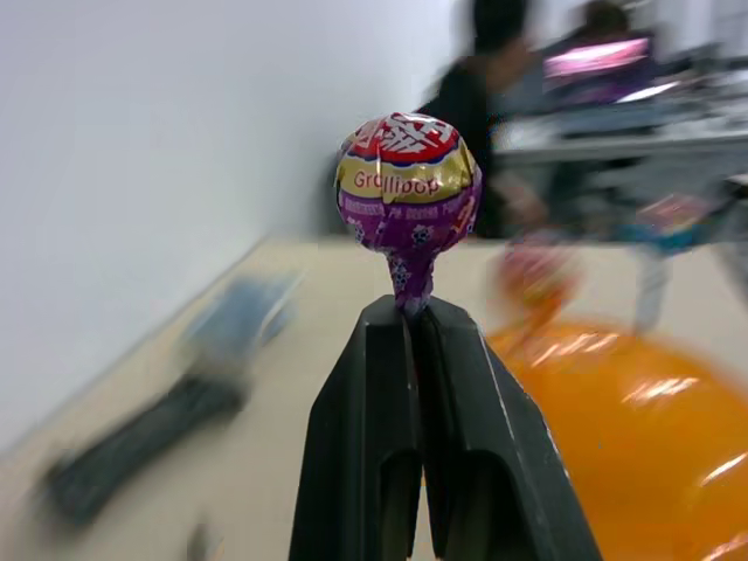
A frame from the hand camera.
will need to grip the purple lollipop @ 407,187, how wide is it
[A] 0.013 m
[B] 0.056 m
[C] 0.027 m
C
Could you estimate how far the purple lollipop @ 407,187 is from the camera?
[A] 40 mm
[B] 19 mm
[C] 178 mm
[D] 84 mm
D
